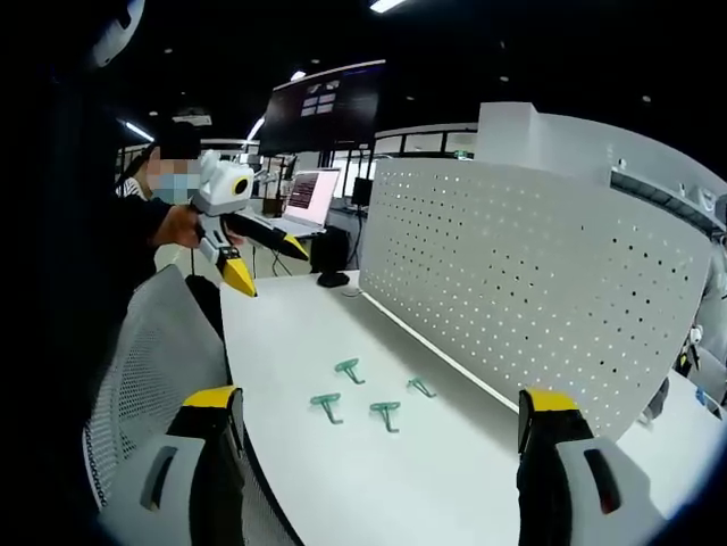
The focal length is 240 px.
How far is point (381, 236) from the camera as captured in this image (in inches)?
23.02

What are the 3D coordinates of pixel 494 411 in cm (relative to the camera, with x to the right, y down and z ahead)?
(19.6, 21.7, 31.6)

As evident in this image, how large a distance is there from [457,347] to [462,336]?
0.027 m

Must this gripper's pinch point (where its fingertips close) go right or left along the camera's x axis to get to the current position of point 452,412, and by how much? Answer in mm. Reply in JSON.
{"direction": "right", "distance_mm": 108}

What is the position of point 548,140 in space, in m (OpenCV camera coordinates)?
(1.991, -1.587, 1.892)

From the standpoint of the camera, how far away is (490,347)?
0.362 m

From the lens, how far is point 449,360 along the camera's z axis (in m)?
0.434

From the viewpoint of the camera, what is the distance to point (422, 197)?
0.462 metres

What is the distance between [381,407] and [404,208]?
396 mm

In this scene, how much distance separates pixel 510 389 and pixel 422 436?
0.570 feet

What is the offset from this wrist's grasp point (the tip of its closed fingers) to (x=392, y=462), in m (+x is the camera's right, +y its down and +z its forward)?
(0.010, 0.166, 0.101)

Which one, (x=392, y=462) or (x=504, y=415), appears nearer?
(x=392, y=462)

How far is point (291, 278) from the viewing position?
0.706m

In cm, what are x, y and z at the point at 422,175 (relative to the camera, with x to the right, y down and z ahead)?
(9.6, -21.0, 45.6)

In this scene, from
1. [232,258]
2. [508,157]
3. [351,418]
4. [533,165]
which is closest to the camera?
[232,258]

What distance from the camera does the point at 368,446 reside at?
24.8 cm

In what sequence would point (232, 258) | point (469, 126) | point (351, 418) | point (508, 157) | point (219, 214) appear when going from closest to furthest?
point (232, 258) → point (219, 214) → point (351, 418) → point (508, 157) → point (469, 126)

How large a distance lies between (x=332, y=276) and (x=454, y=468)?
61.4 centimetres

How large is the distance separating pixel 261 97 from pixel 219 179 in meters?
4.557

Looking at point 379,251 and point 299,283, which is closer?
point 379,251

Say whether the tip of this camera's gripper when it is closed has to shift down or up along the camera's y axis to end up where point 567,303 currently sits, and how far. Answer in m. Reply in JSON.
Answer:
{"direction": "up", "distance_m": 0.022}

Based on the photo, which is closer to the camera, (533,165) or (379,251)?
(379,251)

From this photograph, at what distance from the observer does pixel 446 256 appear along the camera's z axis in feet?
1.400

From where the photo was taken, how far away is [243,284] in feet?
0.685

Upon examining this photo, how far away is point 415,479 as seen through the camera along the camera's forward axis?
0.206 m

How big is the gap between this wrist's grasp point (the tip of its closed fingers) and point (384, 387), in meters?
0.258

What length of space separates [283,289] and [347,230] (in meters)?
2.212
